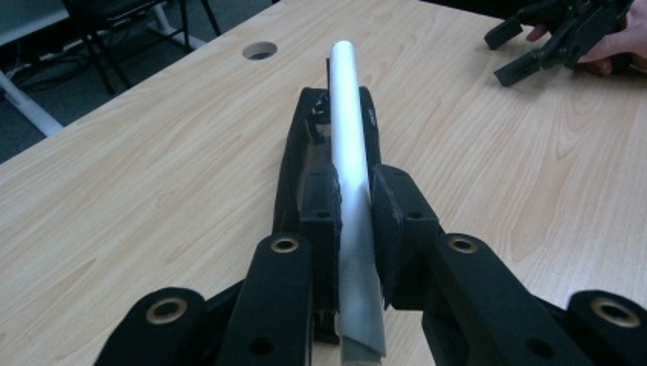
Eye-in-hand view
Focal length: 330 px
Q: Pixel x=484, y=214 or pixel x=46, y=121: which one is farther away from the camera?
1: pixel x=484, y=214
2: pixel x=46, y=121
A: 2
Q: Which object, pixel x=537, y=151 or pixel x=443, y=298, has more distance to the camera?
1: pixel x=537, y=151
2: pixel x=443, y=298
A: 1
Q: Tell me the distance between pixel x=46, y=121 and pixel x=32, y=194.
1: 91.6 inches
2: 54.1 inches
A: 2
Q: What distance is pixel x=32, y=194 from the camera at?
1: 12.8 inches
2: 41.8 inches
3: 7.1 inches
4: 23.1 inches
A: 1
